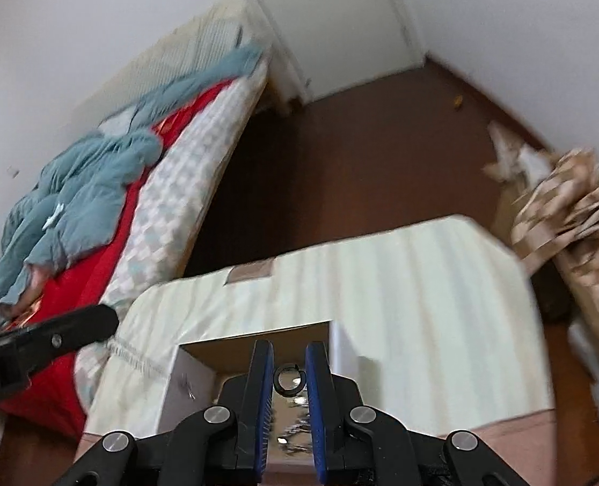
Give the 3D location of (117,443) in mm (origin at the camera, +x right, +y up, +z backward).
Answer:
(-42, -46, -58)

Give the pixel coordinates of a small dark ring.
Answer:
(289,377)

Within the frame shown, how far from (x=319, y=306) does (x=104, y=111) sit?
8.475ft

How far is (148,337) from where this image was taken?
1.527 ft

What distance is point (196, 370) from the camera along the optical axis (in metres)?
0.335

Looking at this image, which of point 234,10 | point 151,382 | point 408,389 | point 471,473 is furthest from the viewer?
point 234,10

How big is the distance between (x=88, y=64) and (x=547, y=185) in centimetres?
281.2

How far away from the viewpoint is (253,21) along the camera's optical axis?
1.769 m

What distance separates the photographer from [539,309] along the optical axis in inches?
24.54

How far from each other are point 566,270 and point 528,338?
0.352 metres

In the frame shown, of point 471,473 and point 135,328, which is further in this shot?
point 135,328

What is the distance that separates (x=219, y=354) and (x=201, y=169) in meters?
0.685

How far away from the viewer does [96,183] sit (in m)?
0.775

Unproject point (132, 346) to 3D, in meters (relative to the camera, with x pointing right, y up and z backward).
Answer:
(-0.267, -0.164, -0.464)

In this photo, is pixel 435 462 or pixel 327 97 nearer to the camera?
pixel 435 462

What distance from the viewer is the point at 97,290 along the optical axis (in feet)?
1.854

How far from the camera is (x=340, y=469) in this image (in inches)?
2.40

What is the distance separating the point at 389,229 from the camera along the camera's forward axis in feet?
3.512
